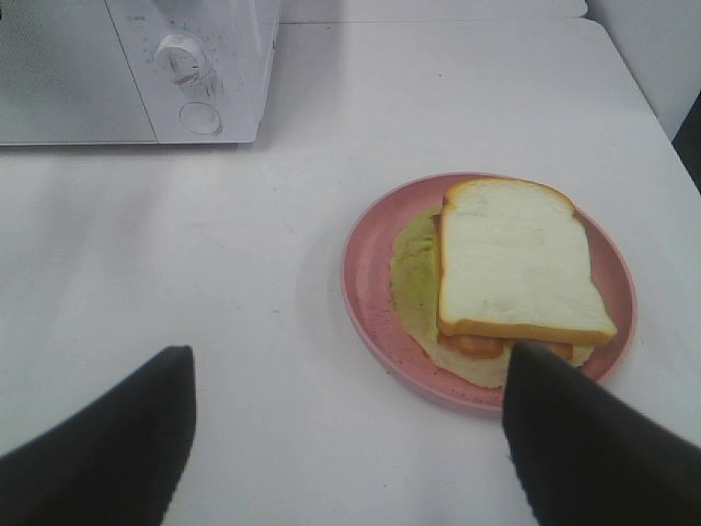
Operator: Please compute the straight-line distance between the microwave at (220, 66) and the sandwich at (515, 264).
(A) 11.2 in (B) 7.9 in
Robot: A
Operator: What depth would a depth sensor at the camera report for the sandwich at (515, 264)?
(A) 3.1 in (B) 5.2 in (C) 8.8 in (D) 15.0 in
Robot: D
Operator: Find out if the pink plate at (367, 275) is farther than 10 in from the camera
(A) No (B) Yes
Robot: B
Operator: Does the microwave at (220, 66) sit beyond the 40 in mark from the camera?
(A) Yes (B) No
Robot: B
Operator: depth of the point at (298, 38) relative to the point at (551, 215), how much more
(A) 20.6 in (B) 5.3 in (C) 10.4 in (D) 40.7 in
Robot: C
Operator: Depth reading at the point at (49, 175)?
(A) 41.9 in (B) 20.5 in (C) 173.8 in (D) 85.3 in
Robot: B
